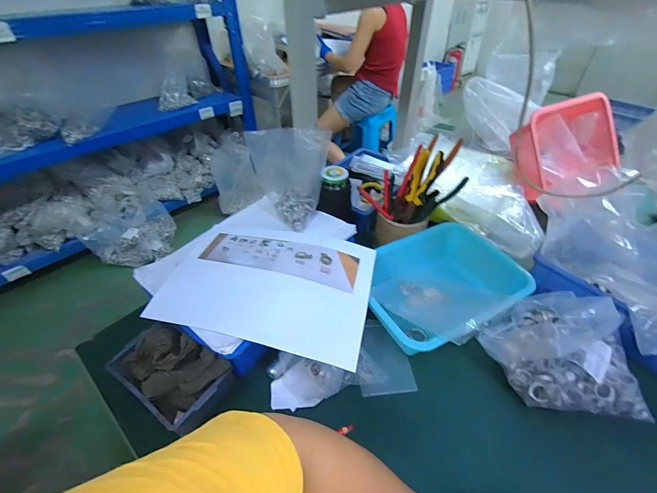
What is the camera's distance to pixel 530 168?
661 millimetres

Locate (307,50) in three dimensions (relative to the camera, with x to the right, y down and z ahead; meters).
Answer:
(-0.030, -0.282, 0.455)

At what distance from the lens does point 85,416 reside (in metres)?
1.069

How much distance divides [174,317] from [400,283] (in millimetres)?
368

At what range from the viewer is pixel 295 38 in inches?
17.41

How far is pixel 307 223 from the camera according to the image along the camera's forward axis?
561 mm

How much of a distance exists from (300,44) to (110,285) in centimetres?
164.9

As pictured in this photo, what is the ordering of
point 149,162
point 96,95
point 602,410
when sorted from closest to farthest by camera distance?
point 602,410
point 96,95
point 149,162

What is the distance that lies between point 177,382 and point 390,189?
1.562 feet

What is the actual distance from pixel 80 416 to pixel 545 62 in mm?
1739

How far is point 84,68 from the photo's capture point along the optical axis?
1.257 meters

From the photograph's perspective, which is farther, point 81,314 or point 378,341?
point 81,314

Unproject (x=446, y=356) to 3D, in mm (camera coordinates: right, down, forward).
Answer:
(175, 163, 472)

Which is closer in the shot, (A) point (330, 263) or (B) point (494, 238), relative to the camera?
(A) point (330, 263)

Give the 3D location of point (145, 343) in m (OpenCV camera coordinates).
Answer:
(-0.249, 0.131, 0.429)

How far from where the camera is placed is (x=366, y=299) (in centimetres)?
46.3

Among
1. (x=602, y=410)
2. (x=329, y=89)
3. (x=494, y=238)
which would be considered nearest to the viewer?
(x=602, y=410)

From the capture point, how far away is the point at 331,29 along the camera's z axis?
2093mm

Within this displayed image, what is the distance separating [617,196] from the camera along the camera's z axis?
1.538 feet

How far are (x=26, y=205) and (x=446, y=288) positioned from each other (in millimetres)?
1871

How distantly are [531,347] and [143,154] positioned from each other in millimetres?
1894

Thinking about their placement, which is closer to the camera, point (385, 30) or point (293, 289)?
point (293, 289)

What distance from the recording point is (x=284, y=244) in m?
0.522
